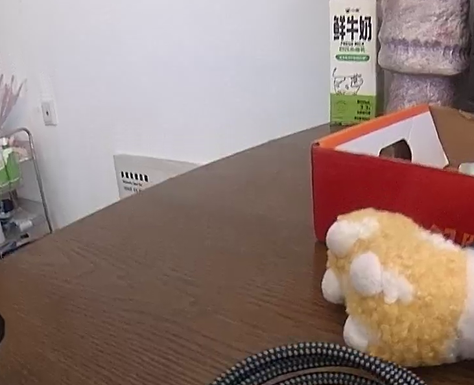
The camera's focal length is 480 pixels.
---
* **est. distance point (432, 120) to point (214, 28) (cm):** 65.5
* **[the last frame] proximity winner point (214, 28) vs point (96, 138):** point (214, 28)
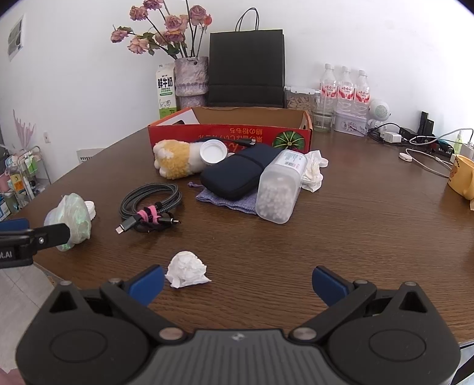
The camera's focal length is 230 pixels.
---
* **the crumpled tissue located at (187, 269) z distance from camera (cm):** 18.7
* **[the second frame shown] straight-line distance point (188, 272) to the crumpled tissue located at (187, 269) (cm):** 0.3
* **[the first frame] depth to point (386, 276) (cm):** 19.1
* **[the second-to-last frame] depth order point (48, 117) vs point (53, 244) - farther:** point (48, 117)
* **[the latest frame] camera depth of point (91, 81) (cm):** 94.4
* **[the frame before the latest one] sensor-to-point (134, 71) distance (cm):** 123.5
